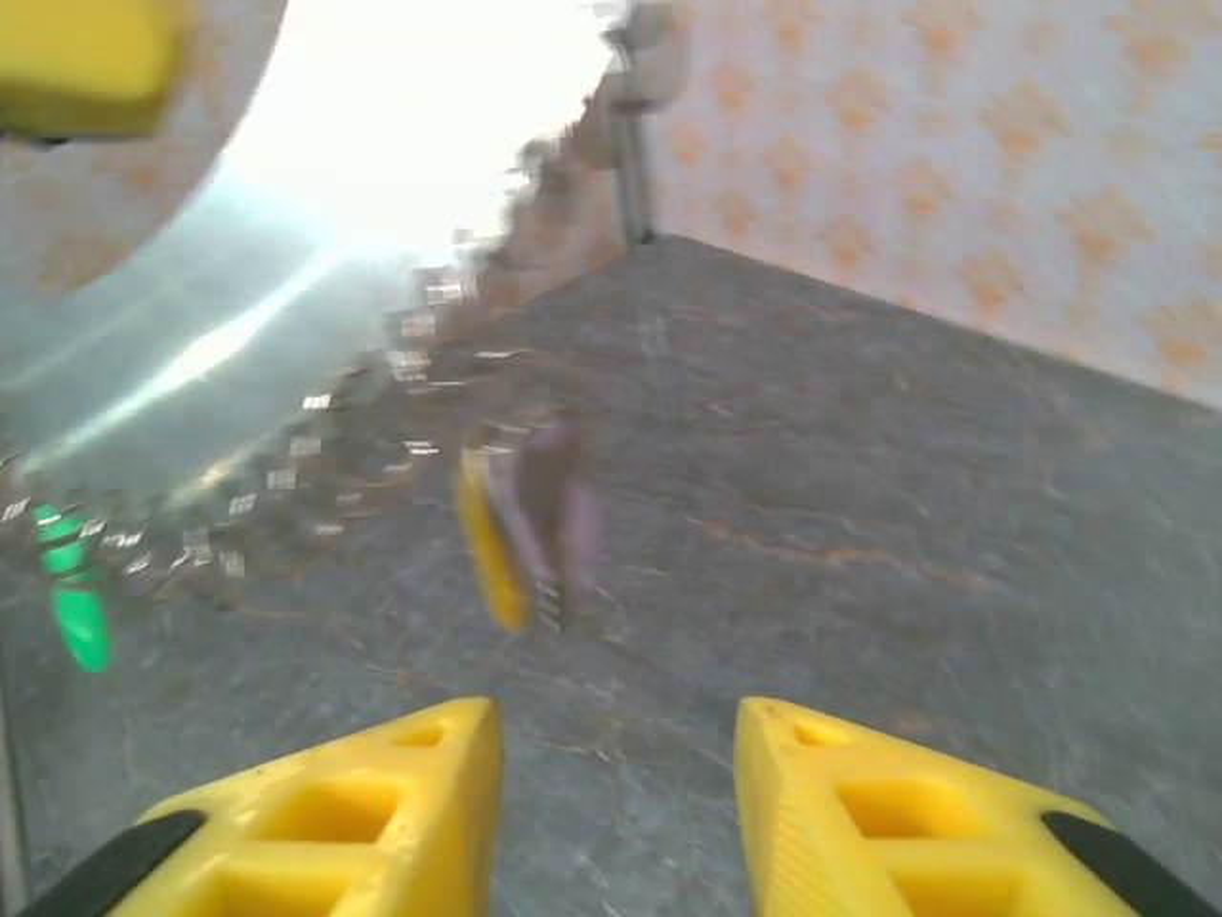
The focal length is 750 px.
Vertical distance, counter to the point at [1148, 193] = 13 cm
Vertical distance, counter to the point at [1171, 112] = 18 cm
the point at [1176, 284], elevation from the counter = 7 cm
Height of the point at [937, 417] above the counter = 0 cm
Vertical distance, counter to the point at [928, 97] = 17 cm
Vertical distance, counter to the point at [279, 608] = 0 cm
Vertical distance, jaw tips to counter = 26 cm
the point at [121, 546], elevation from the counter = 25 cm
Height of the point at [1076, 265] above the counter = 7 cm
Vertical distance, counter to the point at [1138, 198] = 12 cm
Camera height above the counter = 34 cm
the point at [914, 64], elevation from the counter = 19 cm
